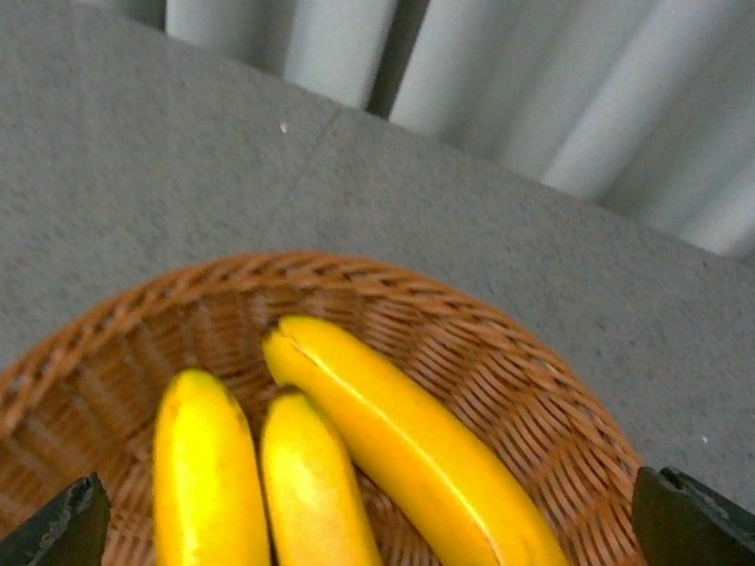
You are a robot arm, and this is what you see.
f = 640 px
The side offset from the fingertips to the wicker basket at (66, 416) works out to 0.093 metres left.
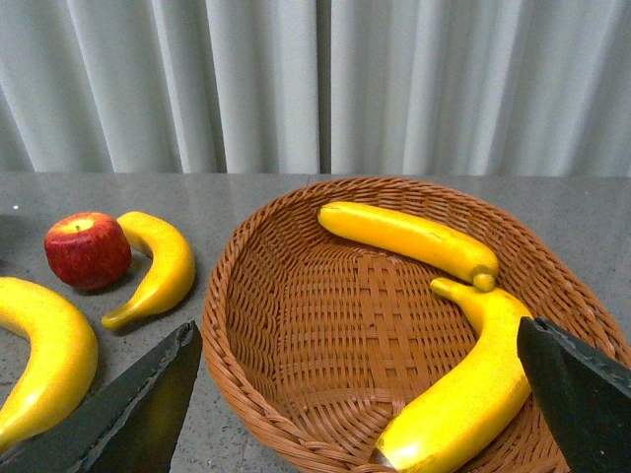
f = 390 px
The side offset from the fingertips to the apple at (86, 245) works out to 0.212 metres left.
